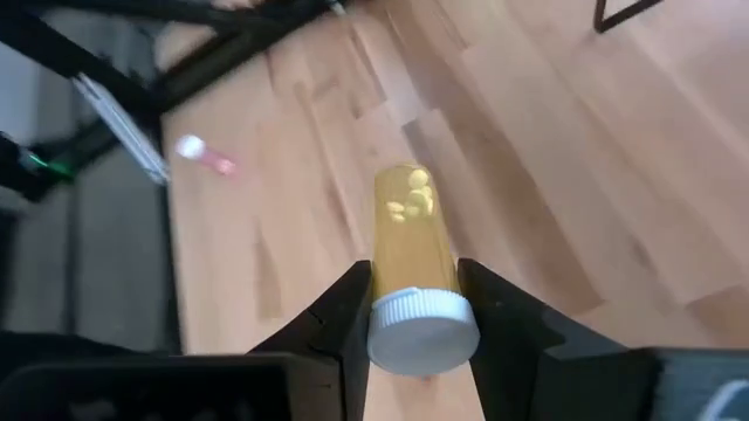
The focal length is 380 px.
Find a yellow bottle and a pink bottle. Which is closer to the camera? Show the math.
Yellow bottle: at (423, 343), depth ≈ 8.4 cm
Pink bottle: at (191, 146), depth ≈ 42.3 cm
Depths: 8.4 < 42.3
Answer: yellow bottle
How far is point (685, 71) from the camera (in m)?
0.311
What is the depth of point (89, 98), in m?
0.478
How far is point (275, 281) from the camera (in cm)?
39.8
